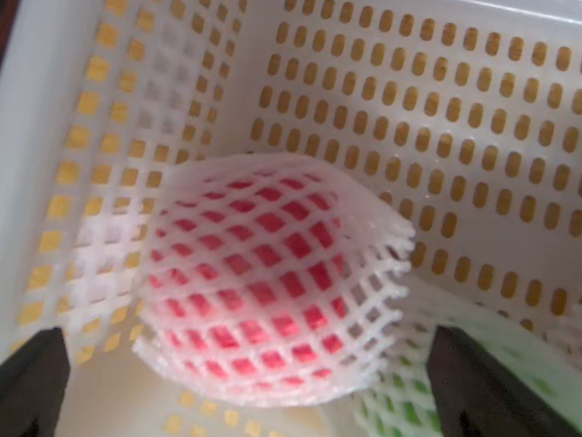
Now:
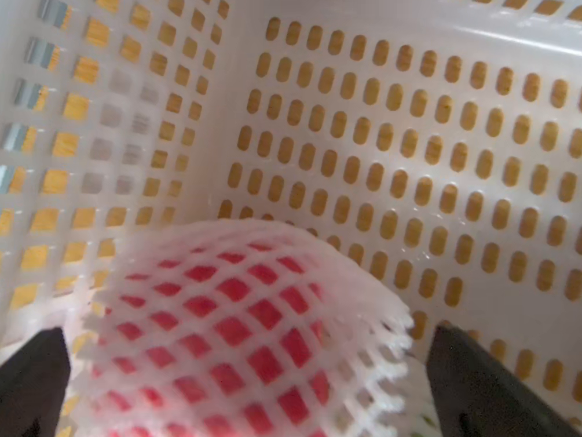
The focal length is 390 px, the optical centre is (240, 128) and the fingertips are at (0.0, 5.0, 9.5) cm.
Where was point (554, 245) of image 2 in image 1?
[535, 183]
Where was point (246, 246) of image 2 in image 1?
[276, 170]
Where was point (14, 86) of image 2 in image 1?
[97, 23]
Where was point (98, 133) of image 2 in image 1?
[151, 75]
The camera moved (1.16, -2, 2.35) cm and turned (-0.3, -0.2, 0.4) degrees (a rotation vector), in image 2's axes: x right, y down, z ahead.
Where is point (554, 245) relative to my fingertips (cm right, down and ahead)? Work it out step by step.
Match in image 1: (535, 183)
Lens distortion: small
Without the rotation = (535, 183) rotated by (0.3, 0.2, -0.4) degrees = (537, 179)
Disparity in y = 179 − 245 = -66 px
Pixels from centre = 179 − 128 = 51 px
Depth = (focal length × move down − pixels from centre × move ahead) / disparity = (390 × (-2) − 51 × 2.35) / (-66) = (-780 − 119.85) / (-66) = -899.85 / (-66) = 13.6 cm
Right of the camera ≈ 11.0 cm
Down from the camera ≈ 3.8 cm
From the fingertips = (right, down, depth) − fingertips = (11.0, 3.8, 13.6) − (0.0, 5.0, 9.5) = (11.0, -1.2, 4.1) cm
If I closed now, would that point be between the fingertips? no
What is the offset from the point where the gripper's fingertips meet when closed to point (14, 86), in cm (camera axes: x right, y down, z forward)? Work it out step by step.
Match in image 1: (97, 23)
Lens distortion: small
Without the rotation = (97, 23) rotated by (0.3, 0.2, -0.4) degrees = (98, 22)
Disparity in x = 98 − 14 = 84 px
Pixels from centre = 98 − 240 = -142 px
Depth = (focal length × move right − pixels from centre × move ahead) / disparity = (390 × 1.16 − (-142) × 2.35) / 84 = (452.4 − (-333.7)) / 84 = 786.1 / 84 = 9.4 cm
Right of the camera = (x − centre x) × depth / focal length = (14 − 240) × 9.4 / 390 = -5.4 cm
Down from the camera = (y − centre y) × depth / focal length = (86 − 128) × 9.4 / 390 = -1.0 cm
From the fingertips = (right, down, depth) − fingertips = (-5.4, -1.0, 9.4) − (0.0, 5.0, 9.5) = (-5.4, -6.0, -0.1) cm
If I closed now, would that point be between the fingertips? no
